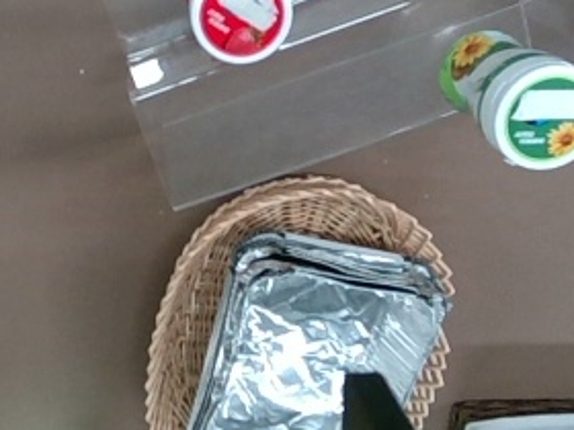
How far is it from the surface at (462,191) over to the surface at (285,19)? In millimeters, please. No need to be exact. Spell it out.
Three hundred four millimetres.

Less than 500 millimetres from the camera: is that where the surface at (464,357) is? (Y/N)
N.

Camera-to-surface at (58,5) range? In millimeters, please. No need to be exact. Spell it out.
Five hundred fifty-five millimetres.

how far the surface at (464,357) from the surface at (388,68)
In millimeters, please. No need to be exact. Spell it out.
Three hundred eight millimetres.

